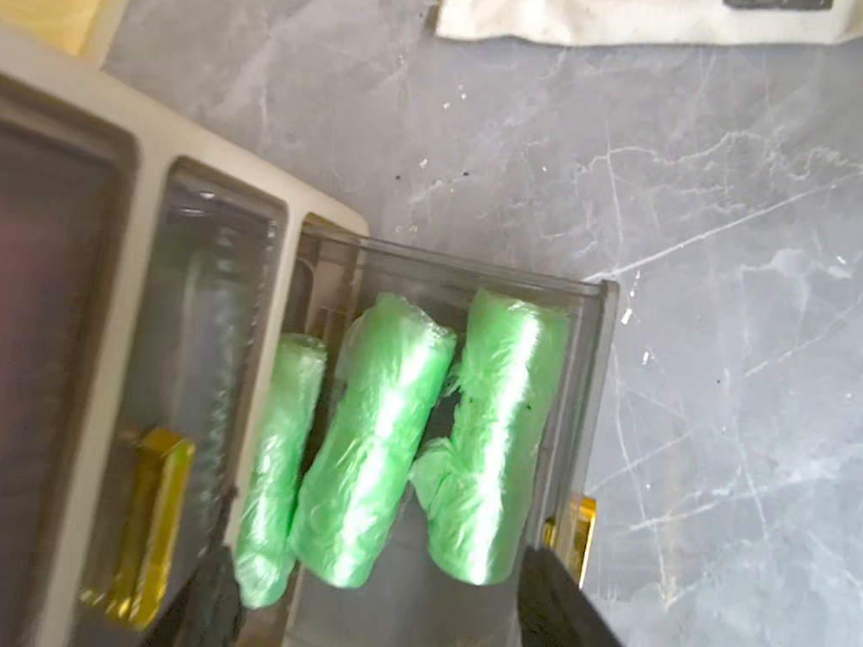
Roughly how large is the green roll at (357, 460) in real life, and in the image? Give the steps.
True size ≈ 10.7 cm
Edges: (317, 573), (414, 306)
Size in the image = sqrt((414 - 317)^2 + (573 - 306)^2) = 284 px
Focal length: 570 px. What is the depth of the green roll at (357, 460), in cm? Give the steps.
Distance = focal length * true size / size in the image = 570 * 10.7 / 284 = 21.5 cm
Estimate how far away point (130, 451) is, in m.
0.150
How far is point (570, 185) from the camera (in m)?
0.256
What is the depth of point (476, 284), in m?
0.263
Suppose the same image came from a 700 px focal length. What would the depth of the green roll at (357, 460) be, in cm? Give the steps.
Distance = focal length * true size / size in the image = 700 * 10.7 / 284 = 26.4 cm
